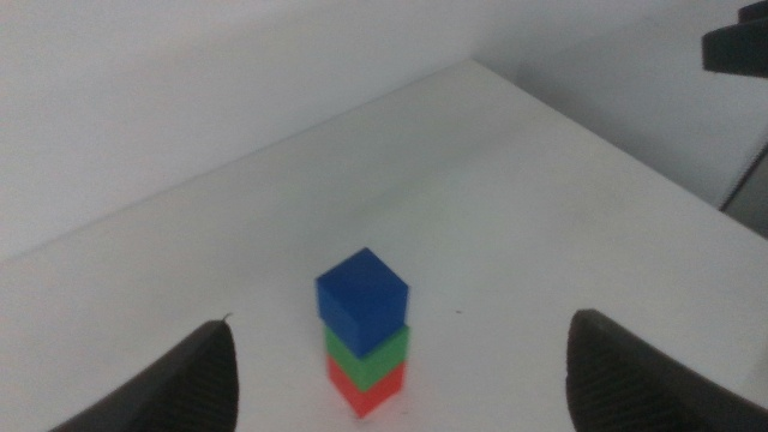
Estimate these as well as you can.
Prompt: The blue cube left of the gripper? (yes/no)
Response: yes

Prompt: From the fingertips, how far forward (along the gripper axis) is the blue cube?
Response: 9.5 inches

